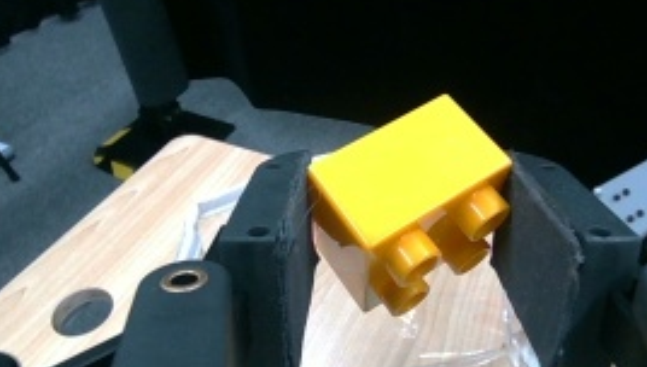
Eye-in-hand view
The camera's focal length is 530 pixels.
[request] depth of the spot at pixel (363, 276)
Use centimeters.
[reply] 10.3
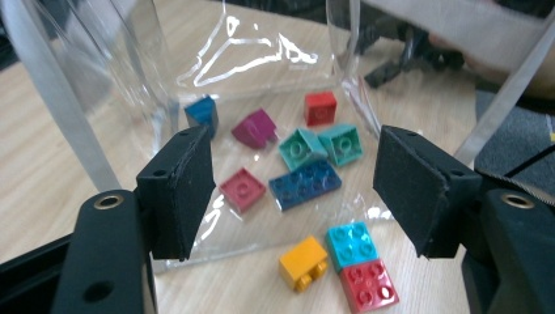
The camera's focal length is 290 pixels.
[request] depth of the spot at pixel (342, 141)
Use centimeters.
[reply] 28.9
